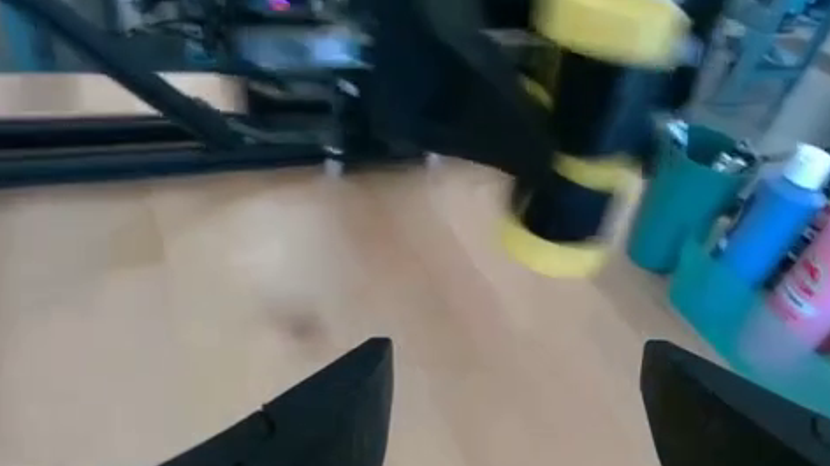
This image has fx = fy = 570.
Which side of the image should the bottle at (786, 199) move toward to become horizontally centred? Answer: left
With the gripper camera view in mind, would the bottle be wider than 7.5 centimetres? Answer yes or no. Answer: no
